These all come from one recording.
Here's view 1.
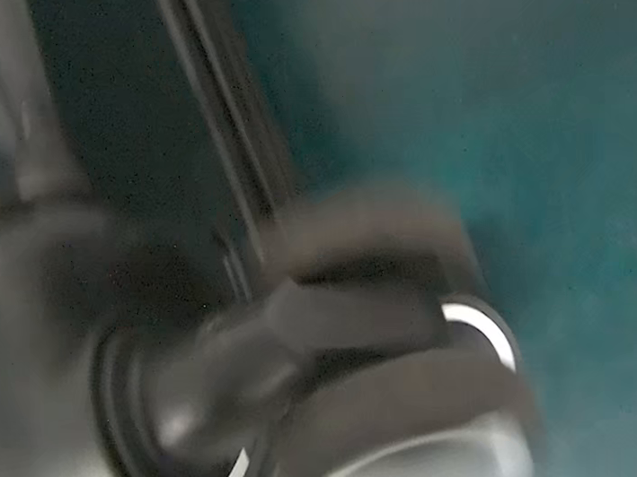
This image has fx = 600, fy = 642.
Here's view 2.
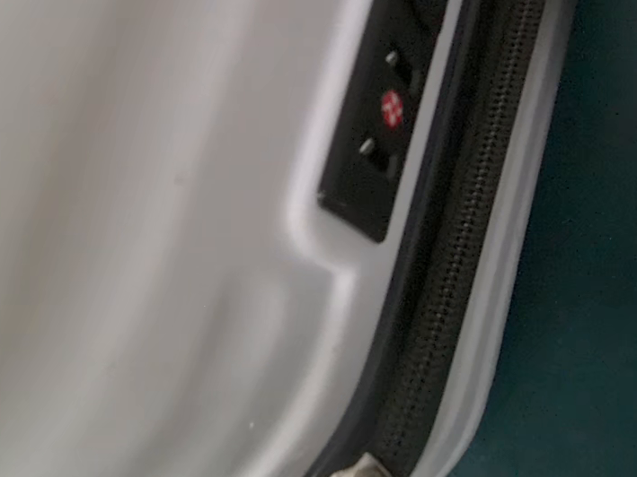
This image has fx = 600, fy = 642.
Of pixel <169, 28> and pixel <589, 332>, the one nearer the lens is pixel <169, 28>.
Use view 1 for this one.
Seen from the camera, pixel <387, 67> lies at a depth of 34.6 cm.
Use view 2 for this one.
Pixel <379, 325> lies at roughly 13.1 cm from the camera.
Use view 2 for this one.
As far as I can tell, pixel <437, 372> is 13.6 cm from the camera.
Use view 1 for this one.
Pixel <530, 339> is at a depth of 31.4 cm.
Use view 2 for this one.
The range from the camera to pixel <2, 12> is 6.9 cm.
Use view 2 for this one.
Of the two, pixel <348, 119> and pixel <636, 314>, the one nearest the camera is pixel <348, 119>.
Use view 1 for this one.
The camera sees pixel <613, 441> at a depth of 30.0 cm.
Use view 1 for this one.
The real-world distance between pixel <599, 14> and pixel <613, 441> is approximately 20.6 cm.
